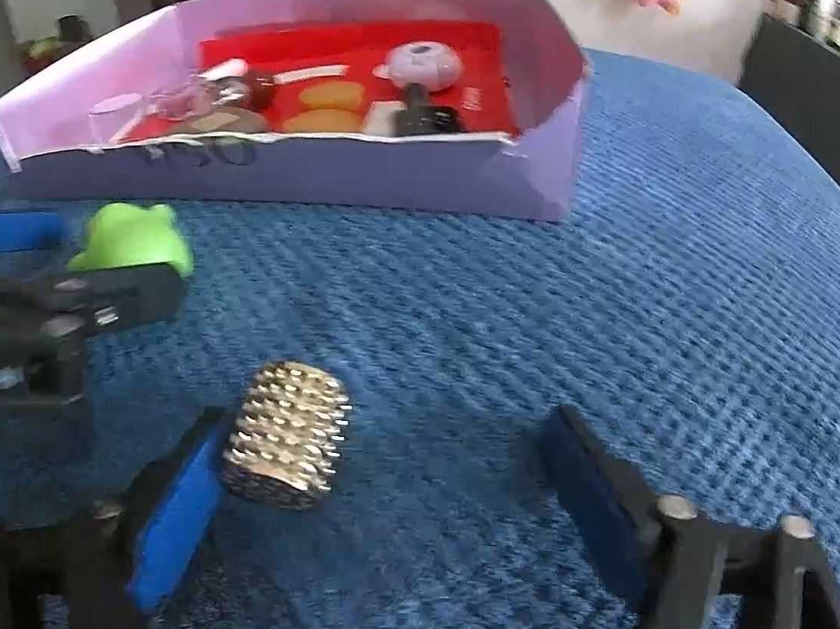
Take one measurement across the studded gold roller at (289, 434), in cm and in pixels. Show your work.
True size ≈ 2.7 cm
Edges: (234, 419), (341, 449)
Apparent size = sqrt((341 - 234)^2 + (449 - 419)^2) = 111 px
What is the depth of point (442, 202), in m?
0.19
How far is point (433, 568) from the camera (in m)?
0.09
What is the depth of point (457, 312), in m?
0.15
